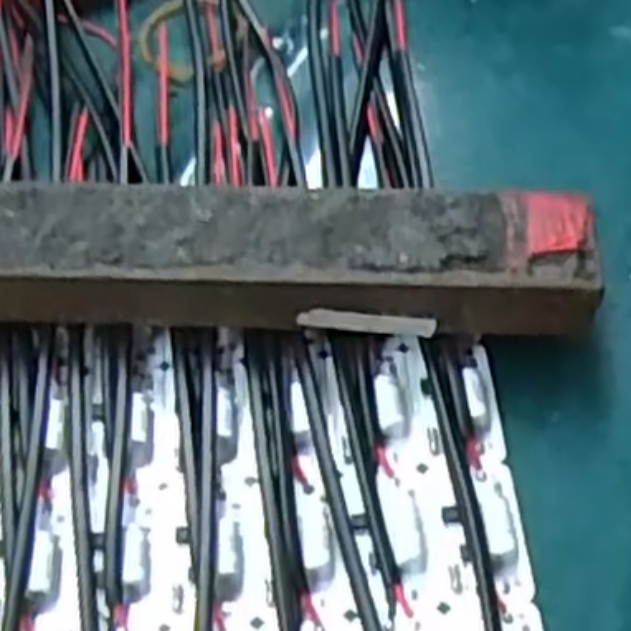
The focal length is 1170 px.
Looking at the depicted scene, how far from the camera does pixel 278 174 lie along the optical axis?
332 mm

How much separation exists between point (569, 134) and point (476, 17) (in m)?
0.060

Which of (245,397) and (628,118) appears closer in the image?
(245,397)

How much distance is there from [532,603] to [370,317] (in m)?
0.075

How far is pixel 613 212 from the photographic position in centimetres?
31.8

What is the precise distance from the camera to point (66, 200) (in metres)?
0.287

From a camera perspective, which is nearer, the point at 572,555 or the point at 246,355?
the point at 572,555

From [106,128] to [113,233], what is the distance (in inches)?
2.63

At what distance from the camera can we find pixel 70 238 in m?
0.278

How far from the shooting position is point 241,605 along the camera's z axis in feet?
0.810

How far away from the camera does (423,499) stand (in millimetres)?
262

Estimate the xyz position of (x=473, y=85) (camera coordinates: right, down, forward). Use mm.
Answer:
(47, -69, 351)

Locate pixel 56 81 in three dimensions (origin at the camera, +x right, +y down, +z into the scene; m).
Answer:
(-0.076, -0.069, 0.347)

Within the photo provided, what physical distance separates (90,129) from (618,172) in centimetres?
14.9

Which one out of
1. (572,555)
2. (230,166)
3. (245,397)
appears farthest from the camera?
(230,166)

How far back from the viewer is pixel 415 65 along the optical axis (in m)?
0.354

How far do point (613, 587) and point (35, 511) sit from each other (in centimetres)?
12.9

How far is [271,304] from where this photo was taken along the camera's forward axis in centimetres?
27.4

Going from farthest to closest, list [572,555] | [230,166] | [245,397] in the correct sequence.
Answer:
[230,166]
[245,397]
[572,555]

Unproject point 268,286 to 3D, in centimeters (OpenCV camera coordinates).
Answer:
(-1.1, -0.7, 27.0)

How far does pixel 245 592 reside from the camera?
0.248m

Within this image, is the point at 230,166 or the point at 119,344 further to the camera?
the point at 230,166

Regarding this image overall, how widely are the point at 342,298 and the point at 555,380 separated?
0.185 feet
